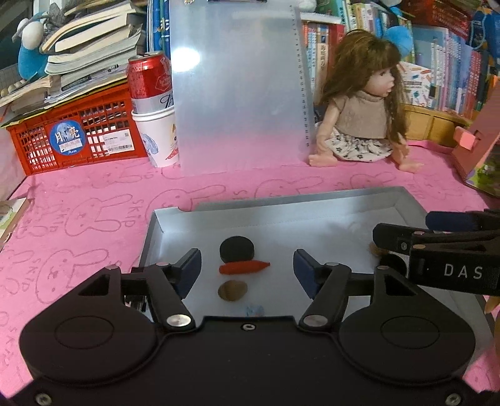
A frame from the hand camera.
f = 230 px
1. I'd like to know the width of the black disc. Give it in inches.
1.3 in
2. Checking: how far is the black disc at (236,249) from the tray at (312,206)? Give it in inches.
3.8 in
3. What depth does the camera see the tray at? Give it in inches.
9.9 in
